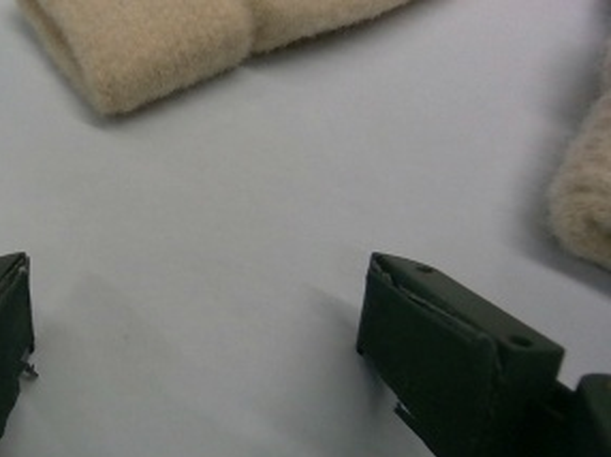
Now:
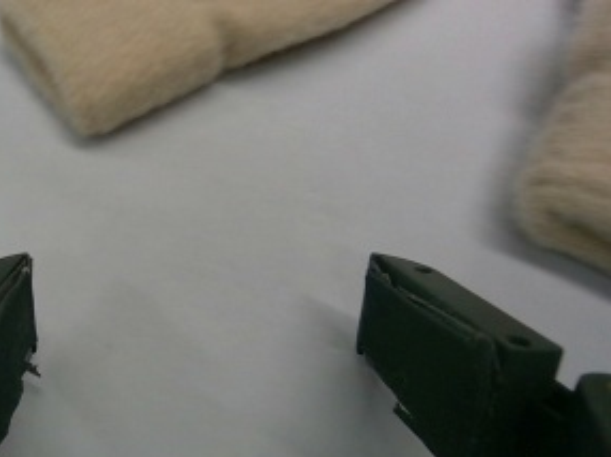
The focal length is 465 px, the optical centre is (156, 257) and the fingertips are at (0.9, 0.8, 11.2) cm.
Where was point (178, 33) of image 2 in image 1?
[208, 10]
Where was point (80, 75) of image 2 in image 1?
[102, 49]
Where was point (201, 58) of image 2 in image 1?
[230, 39]
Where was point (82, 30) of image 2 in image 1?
[106, 1]
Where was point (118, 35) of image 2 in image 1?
[145, 8]
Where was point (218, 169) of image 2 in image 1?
[243, 158]
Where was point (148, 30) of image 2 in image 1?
[177, 6]
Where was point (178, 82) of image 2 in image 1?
[205, 62]
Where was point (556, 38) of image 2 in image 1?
[591, 41]
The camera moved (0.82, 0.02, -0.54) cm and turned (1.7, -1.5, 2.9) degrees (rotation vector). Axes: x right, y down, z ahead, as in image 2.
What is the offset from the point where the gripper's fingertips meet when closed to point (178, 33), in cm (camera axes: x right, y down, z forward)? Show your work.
In image 1: (208, 10)
Lens distortion: small
With the camera's turn undone = (208, 10) rotated by (-1.7, 1.5, -2.9) degrees = (207, 24)
Shift in x = 207 − 178 = 29 px
Pixels from centre = 207 − 156 = 51 px
Depth = (focal length × move right − pixels from centre × move ahead) ÷ shift = (465 × 0.82 − 51 × (-0.54)) ÷ 29 = (381.3 − (-27.54)) ÷ 29 = 408.84 ÷ 29 = 14.1 cm
Right of the camera = (x − centre x) × depth ÷ focal length = (178 − 156) × 14.1 ÷ 465 = 0.7 cm
Down from the camera = (y − centre y) × depth ÷ focal length = (33 − 257) × 14.1 ÷ 465 = -6.8 cm
From the fingertips = (right, down, depth) − fingertips = (0.7, -6.8, 14.1) − (0.9, 0.8, 11.2) = (-0.2, -7.6, 2.9) cm
Between the fingers? no
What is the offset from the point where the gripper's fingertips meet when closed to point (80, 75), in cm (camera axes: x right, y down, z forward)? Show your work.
In image 1: (102, 49)
Lens distortion: small
With the camera's turn undone = (102, 49) rotated by (-1.7, 1.5, -2.9) degrees = (105, 69)
Shift in x = 105 − 80 = 25 px
Pixels from centre = 105 − 156 = -51 px
Depth = (focal length × move right − pixels from centre × move ahead) ÷ shift = (465 × 0.82 − (-51) × (-0.54)) ÷ 25 = (381.3 − 27.54) ÷ 25 = 353.76 ÷ 25 = 14.2 cm
Right of the camera = (x − centre x) × depth ÷ focal length = (80 − 156) × 14.2 ÷ 465 = -2.3 cm
Down from the camera = (y − centre y) × depth ÷ focal length = (75 − 257) × 14.2 ÷ 465 = -5.6 cm
From the fingertips = (right, down, depth) − fingertips = (-2.3, -5.6, 14.2) − (0.9, 0.8, 11.2) = (-3.2, -6.4, 3.0) cm
Between the fingers? no
